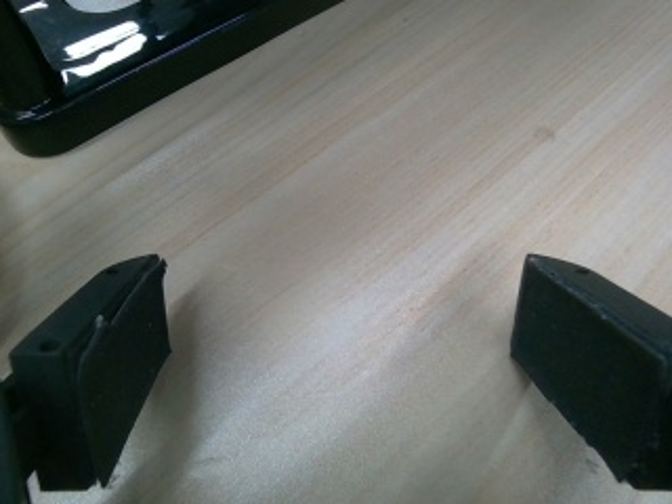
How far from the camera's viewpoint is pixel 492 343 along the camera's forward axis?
0.350 feet

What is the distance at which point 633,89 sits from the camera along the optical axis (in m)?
0.152

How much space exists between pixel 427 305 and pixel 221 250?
5.2 cm

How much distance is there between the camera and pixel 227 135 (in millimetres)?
131

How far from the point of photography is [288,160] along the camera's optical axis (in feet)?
0.421

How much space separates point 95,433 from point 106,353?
0.41 inches

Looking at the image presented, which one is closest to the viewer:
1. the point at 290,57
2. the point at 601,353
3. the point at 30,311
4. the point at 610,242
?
the point at 601,353

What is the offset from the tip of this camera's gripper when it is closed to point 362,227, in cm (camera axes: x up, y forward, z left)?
(1.4, 0.5, -0.7)

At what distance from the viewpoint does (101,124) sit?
12.6cm

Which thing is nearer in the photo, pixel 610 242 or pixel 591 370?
pixel 591 370

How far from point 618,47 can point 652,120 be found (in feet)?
0.111

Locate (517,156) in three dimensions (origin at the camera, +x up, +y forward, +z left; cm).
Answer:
(2.7, 13.5, -5.2)

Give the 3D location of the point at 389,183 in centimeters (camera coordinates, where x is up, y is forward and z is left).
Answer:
(1.9, 12.7, -1.4)

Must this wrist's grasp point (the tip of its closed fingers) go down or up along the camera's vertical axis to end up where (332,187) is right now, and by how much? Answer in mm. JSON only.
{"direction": "up", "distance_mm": 25}

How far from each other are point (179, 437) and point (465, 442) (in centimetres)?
5.9

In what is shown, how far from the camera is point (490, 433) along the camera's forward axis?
97mm

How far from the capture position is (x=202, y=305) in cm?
10.5

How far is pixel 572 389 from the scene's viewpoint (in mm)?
76

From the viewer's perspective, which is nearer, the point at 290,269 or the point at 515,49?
the point at 290,269

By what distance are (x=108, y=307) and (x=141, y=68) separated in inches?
3.46

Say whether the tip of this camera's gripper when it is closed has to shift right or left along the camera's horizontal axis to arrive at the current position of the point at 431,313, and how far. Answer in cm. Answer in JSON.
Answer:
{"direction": "right", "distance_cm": 2.3}

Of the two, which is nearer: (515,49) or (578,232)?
(578,232)

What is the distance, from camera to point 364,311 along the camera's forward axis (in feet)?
0.354

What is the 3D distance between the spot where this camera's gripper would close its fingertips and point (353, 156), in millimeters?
39

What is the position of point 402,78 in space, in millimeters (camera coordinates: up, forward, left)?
(55, 148, -21)

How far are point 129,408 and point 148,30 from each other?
11.3 centimetres

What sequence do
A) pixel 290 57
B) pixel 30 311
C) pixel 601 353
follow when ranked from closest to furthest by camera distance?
pixel 601 353 < pixel 30 311 < pixel 290 57
